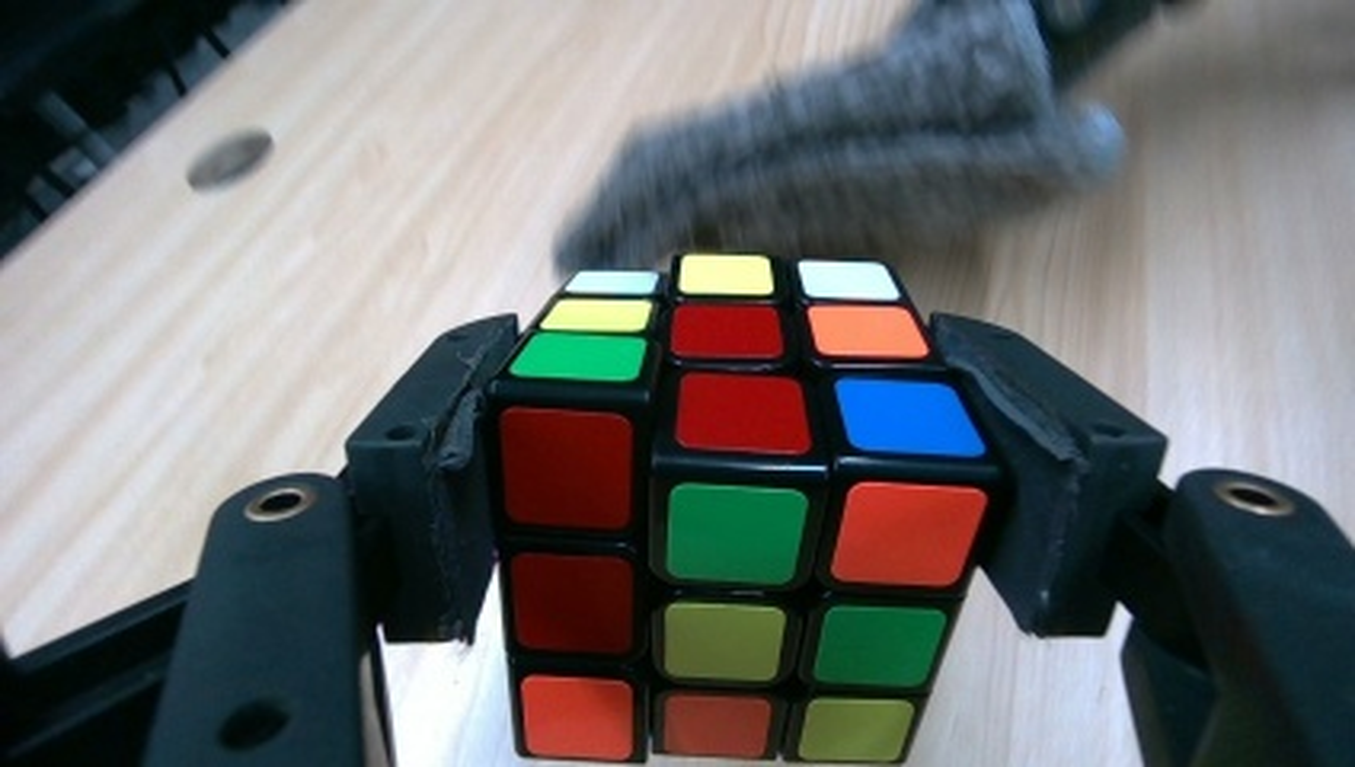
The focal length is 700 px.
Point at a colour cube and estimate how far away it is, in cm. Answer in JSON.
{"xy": [749, 468], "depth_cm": 7.6}
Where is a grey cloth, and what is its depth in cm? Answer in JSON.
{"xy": [918, 139], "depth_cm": 19.5}
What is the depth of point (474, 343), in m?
0.094
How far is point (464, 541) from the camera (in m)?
0.078
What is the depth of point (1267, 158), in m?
0.238
